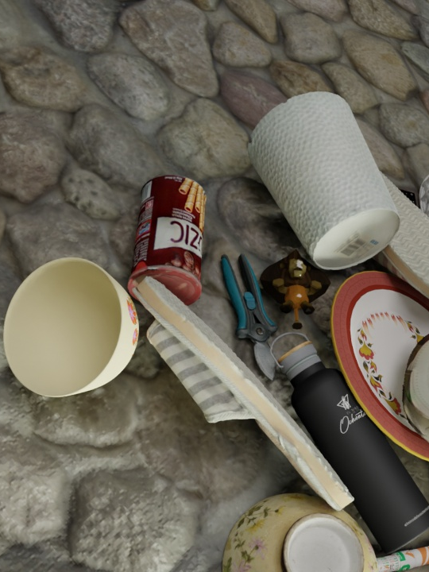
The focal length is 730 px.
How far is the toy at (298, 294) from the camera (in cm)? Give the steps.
Edges: (272, 263), (311, 314)
Actual span ≈ 6.8 cm
Apparent span = √((311 - 272)² + (314 - 263)²) = 64 px
Depth = focal length × actual span / apparent span = 730 × 6.8 / 64 = 77.6 cm
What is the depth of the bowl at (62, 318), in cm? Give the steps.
Edges: (70, 257), (70, 396)
Actual span ≈ 12.2 cm
Apparent span = 396 - 257 = 139 px
Depth = focal length × actual span / apparent span = 730 × 12.2 / 139 = 64.1 cm
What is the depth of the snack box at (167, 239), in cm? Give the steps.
Edges: (191, 178), (173, 294)
Actual span ≈ 11.8 cm
Apparent span = √((191 - 173)² + (294 - 178)²) = 117 px
Depth = focal length × actual span / apparent span = 730 × 11.8 / 117 = 73.6 cm
